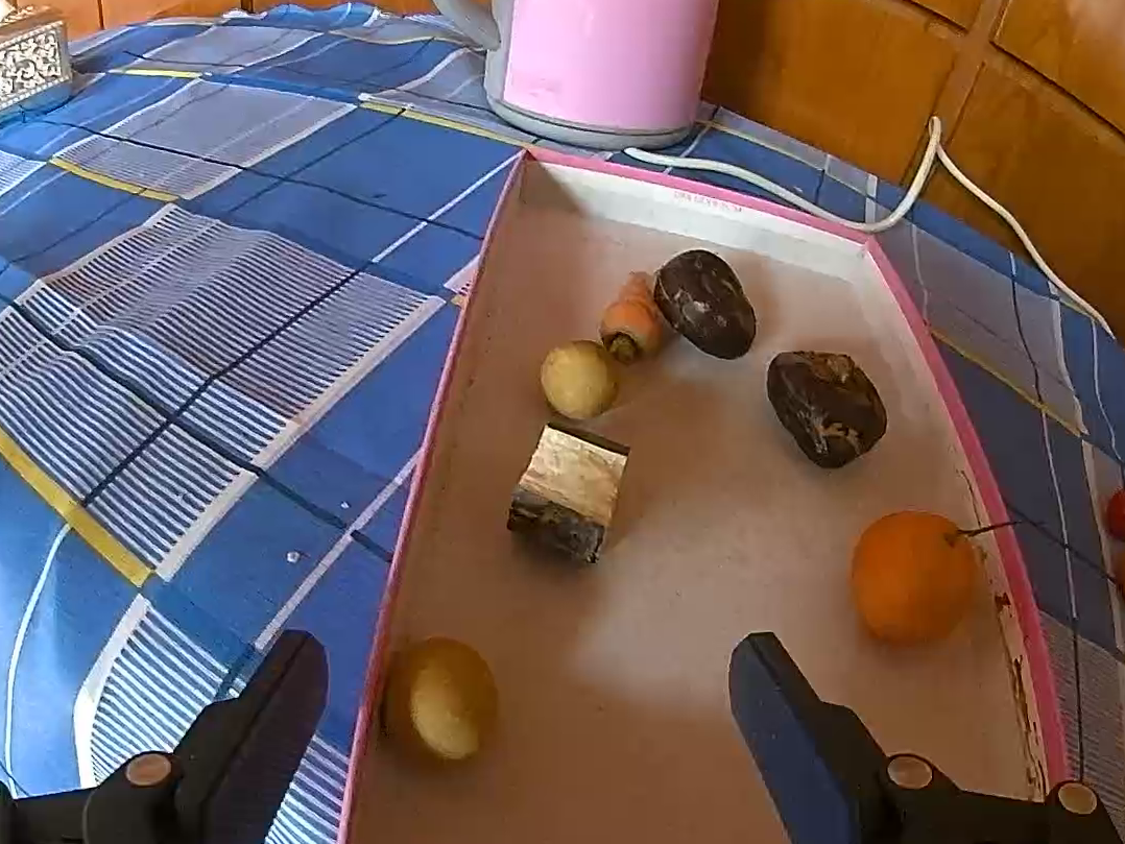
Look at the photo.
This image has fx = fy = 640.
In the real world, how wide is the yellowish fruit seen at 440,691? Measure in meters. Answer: 0.023 meters
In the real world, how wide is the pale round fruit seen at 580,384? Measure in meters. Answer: 0.022 meters
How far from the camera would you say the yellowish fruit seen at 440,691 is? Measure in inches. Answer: 4.8 inches
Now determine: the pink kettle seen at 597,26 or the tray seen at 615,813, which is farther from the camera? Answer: the pink kettle
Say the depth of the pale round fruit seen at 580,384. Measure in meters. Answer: 0.189 meters
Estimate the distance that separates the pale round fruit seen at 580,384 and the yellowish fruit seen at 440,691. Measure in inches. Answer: 4.0 inches
